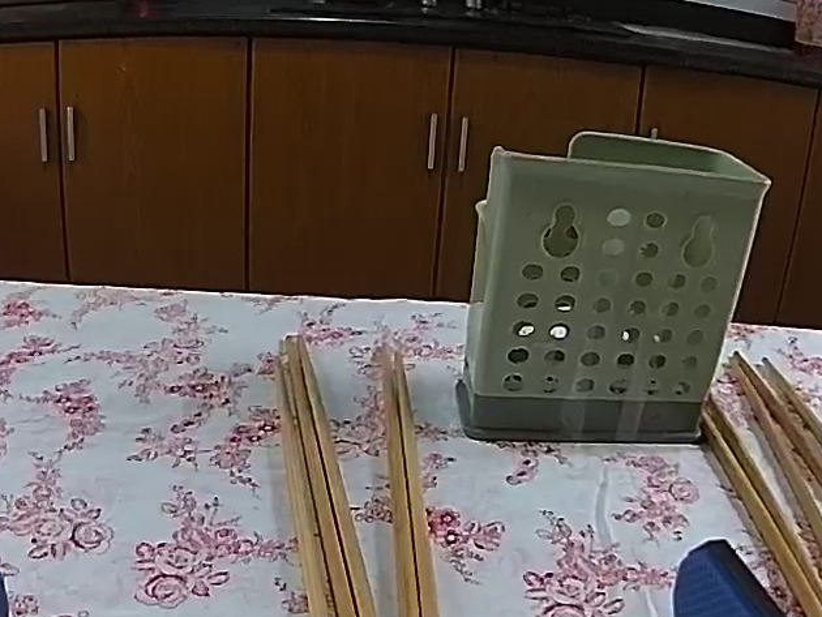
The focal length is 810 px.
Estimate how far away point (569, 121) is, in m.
1.444
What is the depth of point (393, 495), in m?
0.330
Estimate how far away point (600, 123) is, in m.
1.443
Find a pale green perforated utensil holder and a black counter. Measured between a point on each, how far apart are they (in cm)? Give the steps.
Pale green perforated utensil holder: at (612, 291), depth ≈ 34.9 cm
Black counter: at (215, 11), depth ≈ 147.4 cm
Offset across the image ≈ 70.1 cm
Depth offset = 147.4 - 34.9 = 112.5 cm
Distance = sqrt(offset across the image^2 + depth offset^2) = sqrt(70.1^2 + 112.5^2) = 132.6 cm
